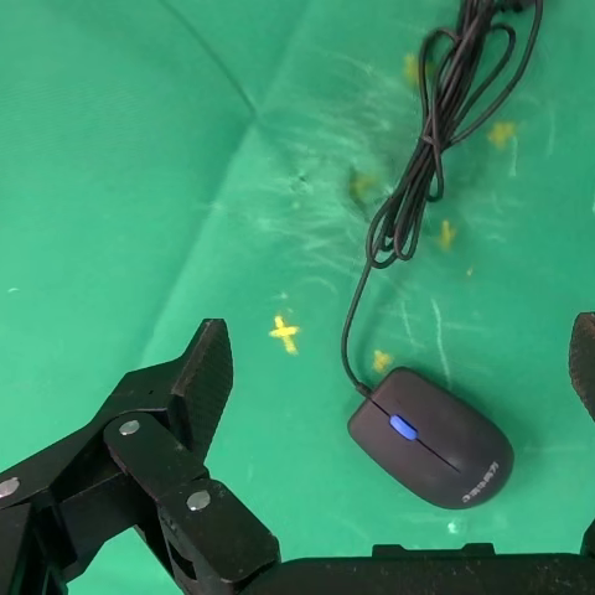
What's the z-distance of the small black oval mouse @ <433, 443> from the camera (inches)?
Approx. 12.0 inches.
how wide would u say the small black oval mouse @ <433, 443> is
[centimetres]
Approx. 6.0 centimetres.
